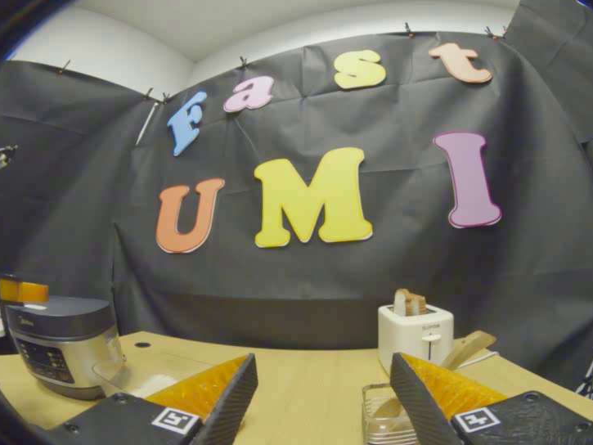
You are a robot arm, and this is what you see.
The estimated depth of the point at (455,326) from the camera is twenty-three inches.
Of the point at (228,177) and the point at (478,204), the camera is farther from the point at (228,177).
Looking through the camera, the point at (385,96) is about thirty-two inches away.
